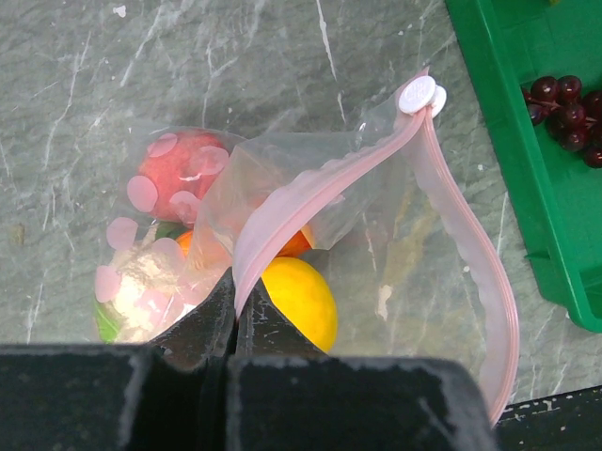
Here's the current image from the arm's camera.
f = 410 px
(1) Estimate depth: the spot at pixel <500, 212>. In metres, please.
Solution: In this image, the depth of the spot at pixel <500, 212> is roughly 0.396 m.
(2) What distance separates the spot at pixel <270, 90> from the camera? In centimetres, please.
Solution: Looking through the camera, the spot at pixel <270, 90> is about 37.3 cm away.
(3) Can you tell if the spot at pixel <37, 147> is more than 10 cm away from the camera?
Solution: Yes.
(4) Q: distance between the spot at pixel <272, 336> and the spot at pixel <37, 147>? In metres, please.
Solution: The distance of the spot at pixel <272, 336> from the spot at pixel <37, 147> is about 0.367 m.
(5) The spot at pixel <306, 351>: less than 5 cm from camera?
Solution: No.
